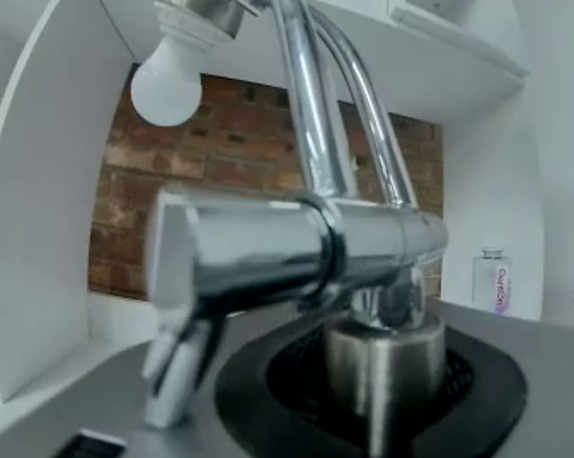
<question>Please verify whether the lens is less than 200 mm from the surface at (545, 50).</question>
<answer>No.</answer>
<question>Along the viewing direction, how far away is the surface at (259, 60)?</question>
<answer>About 36.6 cm from the camera.</answer>
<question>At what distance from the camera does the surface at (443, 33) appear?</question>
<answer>The depth is 22.8 cm.</answer>
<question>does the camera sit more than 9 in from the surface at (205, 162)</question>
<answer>Yes.</answer>
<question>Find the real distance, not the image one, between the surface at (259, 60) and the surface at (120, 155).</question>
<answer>~34.1 cm</answer>
